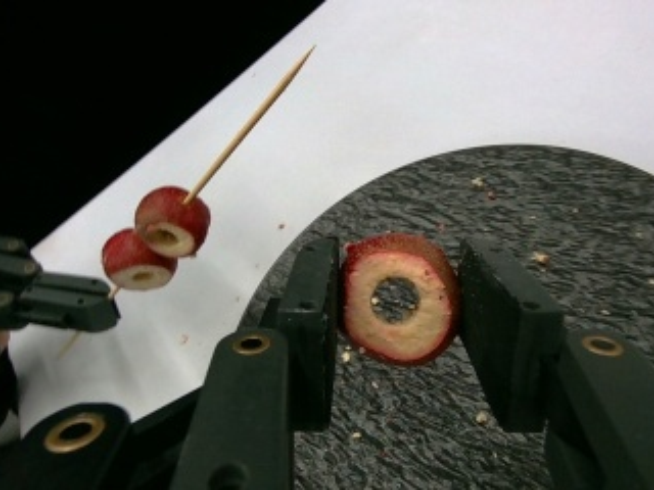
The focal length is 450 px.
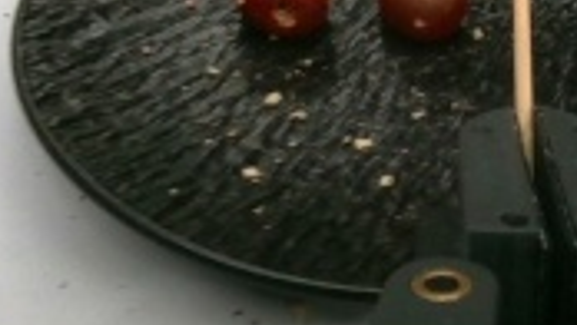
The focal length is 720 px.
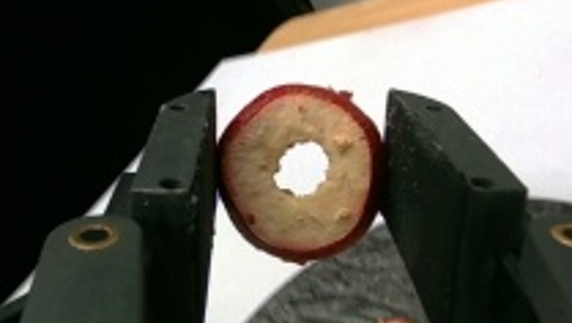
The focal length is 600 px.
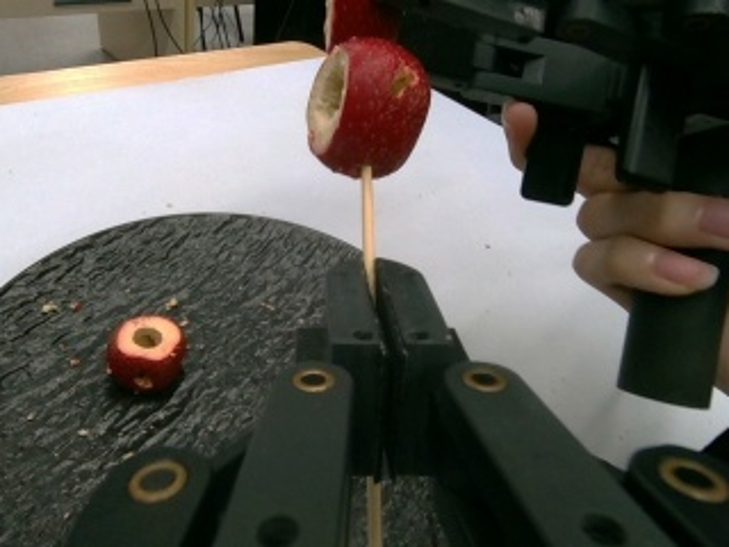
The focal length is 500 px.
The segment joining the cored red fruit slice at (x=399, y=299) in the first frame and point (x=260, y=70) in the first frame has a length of 375 millimetres.
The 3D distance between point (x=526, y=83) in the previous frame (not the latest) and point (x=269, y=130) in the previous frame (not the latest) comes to 268 millimetres.
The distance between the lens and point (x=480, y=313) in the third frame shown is 78 millimetres.
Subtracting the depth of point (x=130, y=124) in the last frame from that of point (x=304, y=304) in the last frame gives -106 millimetres.
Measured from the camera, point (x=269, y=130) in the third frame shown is 88 millimetres away.
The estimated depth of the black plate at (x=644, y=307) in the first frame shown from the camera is 146 millimetres.
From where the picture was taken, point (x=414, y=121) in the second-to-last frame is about 89 millimetres away.
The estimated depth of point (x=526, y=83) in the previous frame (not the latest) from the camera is 319 millimetres.
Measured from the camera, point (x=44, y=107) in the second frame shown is 188 millimetres away.
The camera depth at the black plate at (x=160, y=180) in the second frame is 177 millimetres.
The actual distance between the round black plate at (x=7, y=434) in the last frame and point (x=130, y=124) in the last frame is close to 260 millimetres.
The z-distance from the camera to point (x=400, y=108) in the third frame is 95 millimetres.
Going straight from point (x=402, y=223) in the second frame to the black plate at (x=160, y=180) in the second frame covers 57 millimetres.
